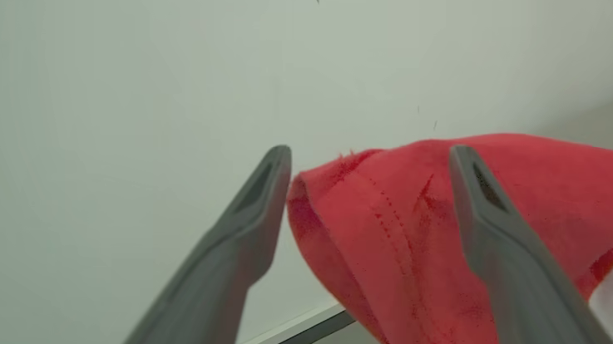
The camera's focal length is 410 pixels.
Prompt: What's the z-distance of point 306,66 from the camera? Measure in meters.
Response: 0.581m

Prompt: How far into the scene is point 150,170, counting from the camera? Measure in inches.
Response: 22.1in

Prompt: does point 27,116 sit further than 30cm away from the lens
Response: Yes

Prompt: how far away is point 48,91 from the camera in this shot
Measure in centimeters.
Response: 49.1cm

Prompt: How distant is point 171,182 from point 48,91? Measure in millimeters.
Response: 177mm

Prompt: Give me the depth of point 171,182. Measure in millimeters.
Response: 578mm

